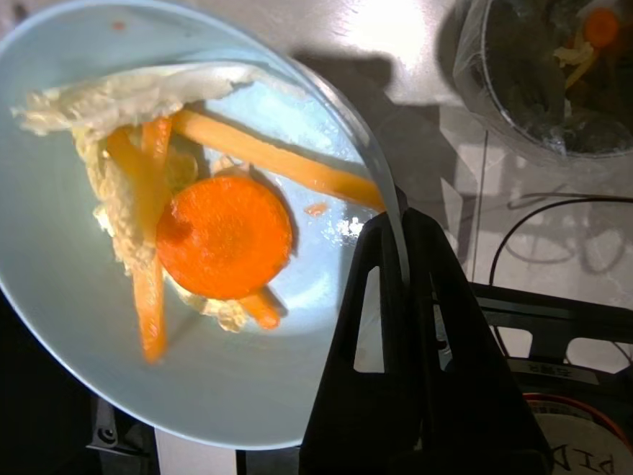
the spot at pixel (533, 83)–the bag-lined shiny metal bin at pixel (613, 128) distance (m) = 0.087
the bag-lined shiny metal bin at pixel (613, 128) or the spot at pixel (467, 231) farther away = spot at pixel (467, 231)
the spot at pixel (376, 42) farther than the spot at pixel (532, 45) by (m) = 0.219
